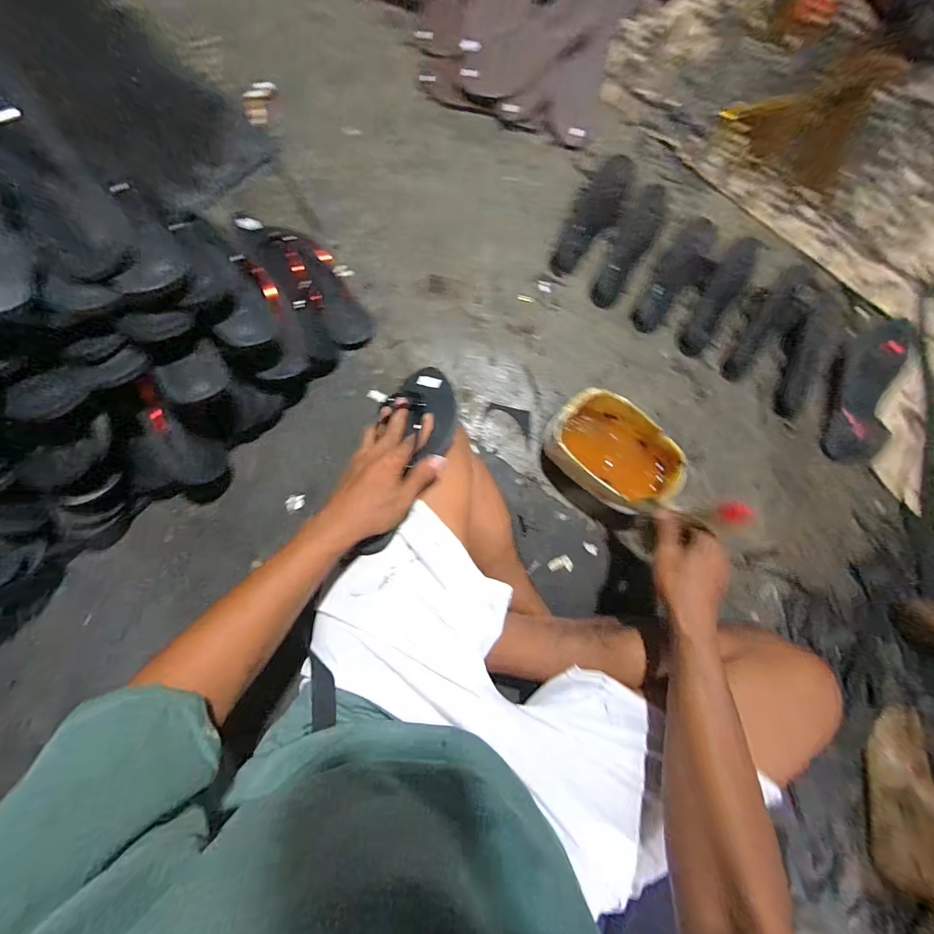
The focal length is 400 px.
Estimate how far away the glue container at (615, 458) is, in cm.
61.6
